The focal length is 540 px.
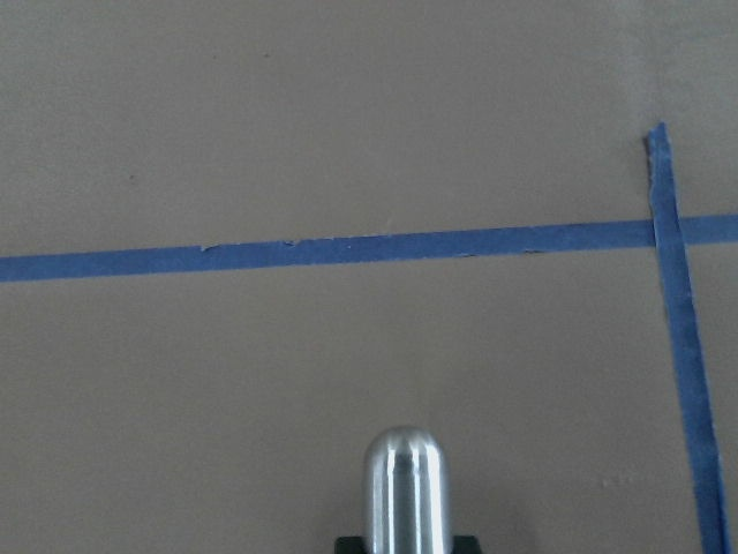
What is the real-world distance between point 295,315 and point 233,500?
0.067m

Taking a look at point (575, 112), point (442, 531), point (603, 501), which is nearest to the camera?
point (442, 531)

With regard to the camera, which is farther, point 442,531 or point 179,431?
point 179,431

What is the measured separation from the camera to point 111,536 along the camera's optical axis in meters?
0.187

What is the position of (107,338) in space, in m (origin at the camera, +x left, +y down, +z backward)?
(0.098, 0.022, -0.200)

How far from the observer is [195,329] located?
199mm

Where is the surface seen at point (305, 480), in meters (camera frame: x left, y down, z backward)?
(0.022, 0.069, -0.186)

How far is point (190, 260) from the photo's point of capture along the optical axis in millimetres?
204

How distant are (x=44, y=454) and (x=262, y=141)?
14.1cm

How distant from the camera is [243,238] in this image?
0.204 meters

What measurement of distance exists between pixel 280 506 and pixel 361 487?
0.029 m

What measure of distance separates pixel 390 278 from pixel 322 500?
81 millimetres

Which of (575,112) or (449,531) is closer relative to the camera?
(449,531)

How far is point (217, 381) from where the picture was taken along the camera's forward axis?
0.639ft

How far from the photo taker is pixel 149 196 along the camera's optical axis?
21.0 cm

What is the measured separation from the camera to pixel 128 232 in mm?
207

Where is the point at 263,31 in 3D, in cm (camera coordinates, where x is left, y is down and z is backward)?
(4.3, -10.2, -21.9)

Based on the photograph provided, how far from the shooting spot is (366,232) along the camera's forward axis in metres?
0.200

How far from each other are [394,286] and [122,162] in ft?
0.392

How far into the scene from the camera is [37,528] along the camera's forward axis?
0.190m

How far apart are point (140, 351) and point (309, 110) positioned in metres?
0.112

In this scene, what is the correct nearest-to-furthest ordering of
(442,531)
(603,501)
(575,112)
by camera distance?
(442,531)
(603,501)
(575,112)

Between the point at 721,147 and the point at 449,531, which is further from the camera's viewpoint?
the point at 721,147
